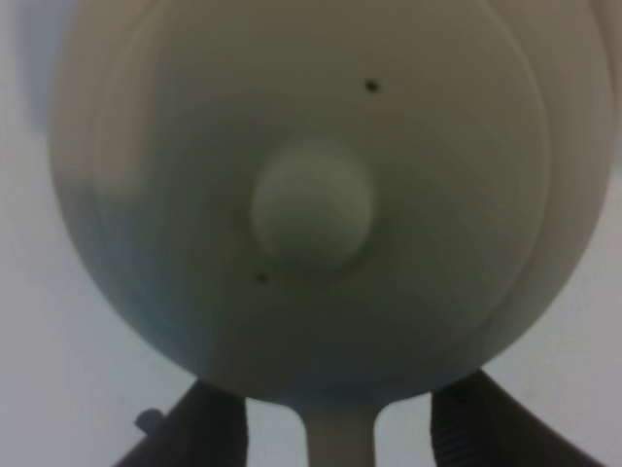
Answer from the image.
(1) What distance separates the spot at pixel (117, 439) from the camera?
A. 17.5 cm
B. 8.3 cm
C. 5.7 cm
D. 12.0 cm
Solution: A. 17.5 cm
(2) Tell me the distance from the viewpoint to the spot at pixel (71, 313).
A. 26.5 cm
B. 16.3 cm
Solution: B. 16.3 cm
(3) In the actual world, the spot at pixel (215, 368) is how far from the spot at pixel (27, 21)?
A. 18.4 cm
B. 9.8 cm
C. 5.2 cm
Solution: B. 9.8 cm
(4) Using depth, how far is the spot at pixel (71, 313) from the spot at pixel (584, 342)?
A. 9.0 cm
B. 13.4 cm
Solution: B. 13.4 cm
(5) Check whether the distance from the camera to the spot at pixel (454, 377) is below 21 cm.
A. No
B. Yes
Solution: B. Yes
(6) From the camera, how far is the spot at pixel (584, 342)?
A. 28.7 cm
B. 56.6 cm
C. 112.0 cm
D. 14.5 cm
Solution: D. 14.5 cm
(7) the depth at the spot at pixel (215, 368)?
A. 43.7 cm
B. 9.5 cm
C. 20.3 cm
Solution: B. 9.5 cm
